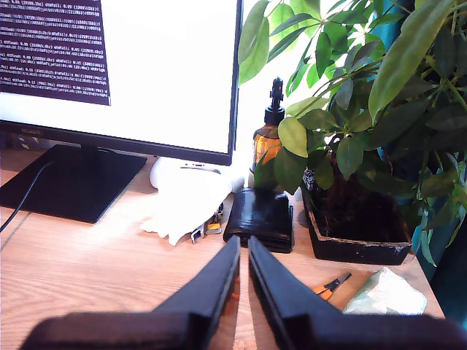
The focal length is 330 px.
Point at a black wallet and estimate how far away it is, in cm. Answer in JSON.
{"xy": [261, 213], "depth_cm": 48.5}
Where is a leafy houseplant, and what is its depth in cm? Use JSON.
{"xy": [404, 114], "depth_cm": 32.6}
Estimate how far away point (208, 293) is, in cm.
8.7
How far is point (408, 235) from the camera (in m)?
0.43
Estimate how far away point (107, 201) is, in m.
0.52
